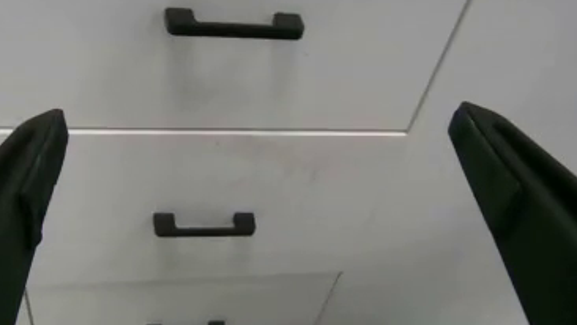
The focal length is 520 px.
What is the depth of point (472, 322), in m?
0.832
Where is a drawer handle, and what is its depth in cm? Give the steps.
Position in the image: (183, 24)
Edges: (165, 21), (302, 27)
Apparent size = √((302 − 165)² + (27 − 21)²) = 137 px
True size ≈ 10.1 cm
Depth = focal length × true size ÷ apparent size = 520 × 10.1 ÷ 137 = 38.3 cm
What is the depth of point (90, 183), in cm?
46.3
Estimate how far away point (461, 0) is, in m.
0.410
